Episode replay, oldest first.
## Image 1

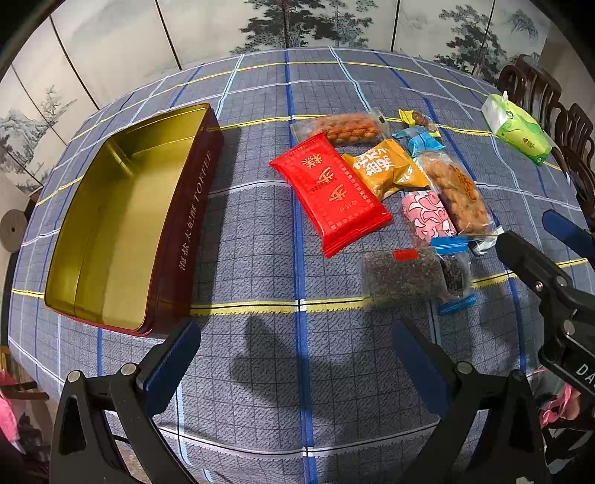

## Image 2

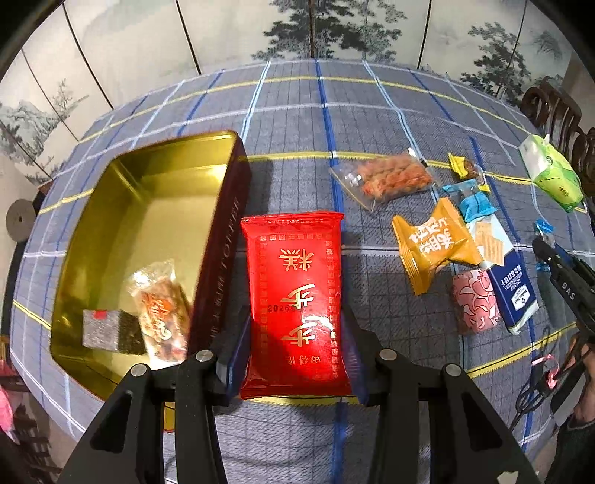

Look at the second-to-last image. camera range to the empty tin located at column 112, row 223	0.208 m
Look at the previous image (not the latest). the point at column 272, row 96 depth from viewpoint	0.277 m
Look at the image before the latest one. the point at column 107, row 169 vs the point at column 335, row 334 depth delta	0.069 m
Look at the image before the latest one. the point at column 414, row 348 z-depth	0.081 m
